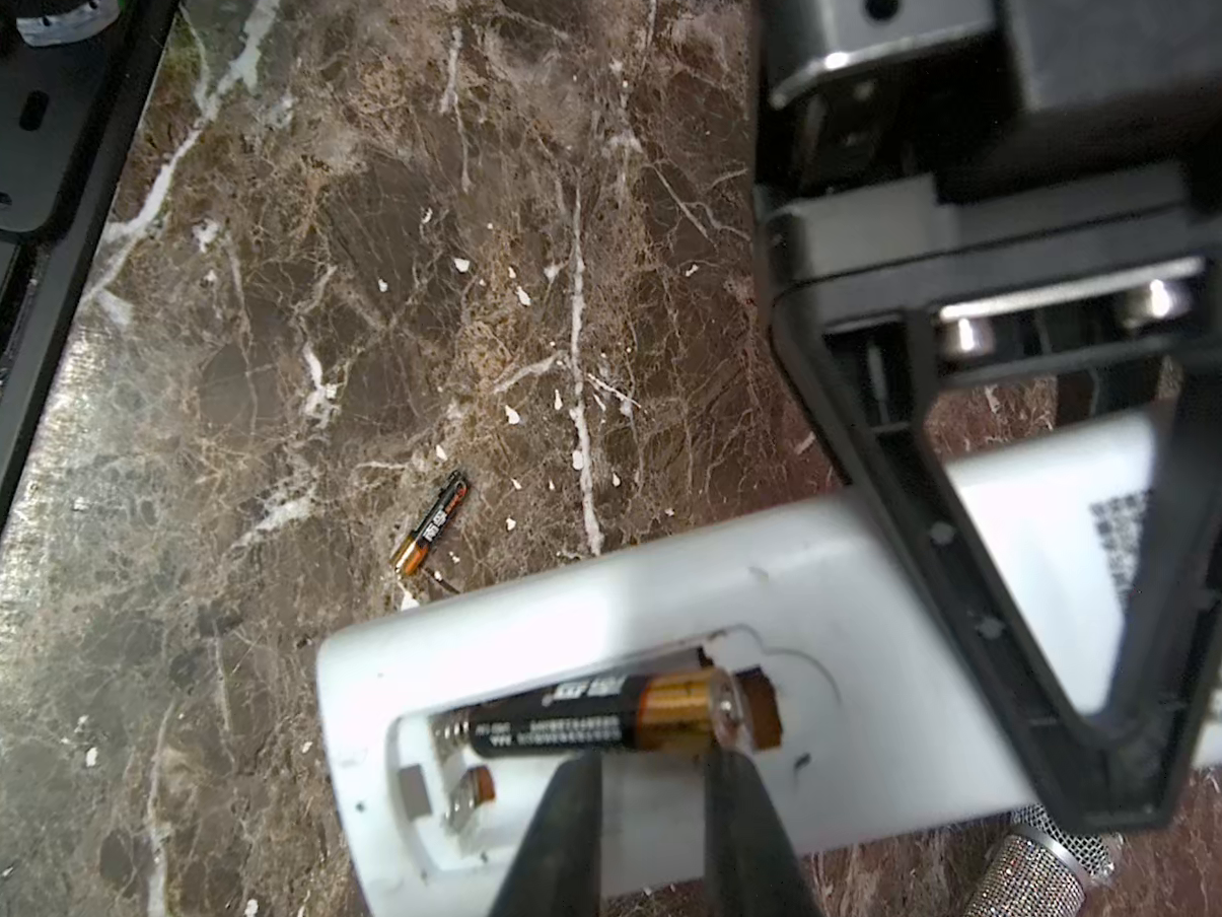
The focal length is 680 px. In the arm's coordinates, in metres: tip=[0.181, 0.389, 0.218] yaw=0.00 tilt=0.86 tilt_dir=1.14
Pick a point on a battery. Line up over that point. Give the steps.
Battery: pixel (589, 713)
Spot straight below the gripper: (613, 780)
Gap right in the picture ≈ -0.005 m
Gap up in the picture ≈ 0.009 m
Picture right, in the arm's axes = (cos(yaw), sin(yaw)) = (cos(0.00), sin(0.00)) = (1.000, 0.000)
Picture up, in the arm's axes = (-sin(yaw), cos(yaw)) = (0.000, 1.000)
Move = gap right · picture right + gap up · picture up = -0.005 · (1.000, 0.000) + 0.009 · (0.000, 1.000) = (-0.005, 0.009) m
Goal = tip + move = (0.181, 0.389) + (-0.005, 0.009) = (0.176, 0.398) m
Length of the move = √((-0.005)² + 0.009²) = 0.010 m
Lined up to begin with (within 0.02 m)? 0.010 < 0.02, so yes
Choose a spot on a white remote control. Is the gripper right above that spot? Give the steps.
White remote control: pixel (736, 596)
Spot straight below the gripper: (613, 780)
Gap right in the picture ≈ 0.013 m
Gap up in the picture ≈ 0.024 m
Picture right, in the arm's axes = (cos(yaw), sin(yaw)) = (cos(0.00), sin(0.00)) = (1.000, 0.000)
Picture up, in the arm's axes = (-sin(yaw), cos(yaw)) = (0.000, 1.000)
Move = gap right · picture right + gap up · picture up = 0.013 · (1.000, 0.000) + 0.024 · (0.000, 1.000) = (0.013, 0.024) m
Goal = tip + move = (0.181, 0.389) + (0.013, 0.024) = (0.194, 0.413) m
Length of the move = √(0.013² + 0.024²) = 0.027 m
Lined up (within 0.02 m)? 0.027 ≥ 0.02, so no
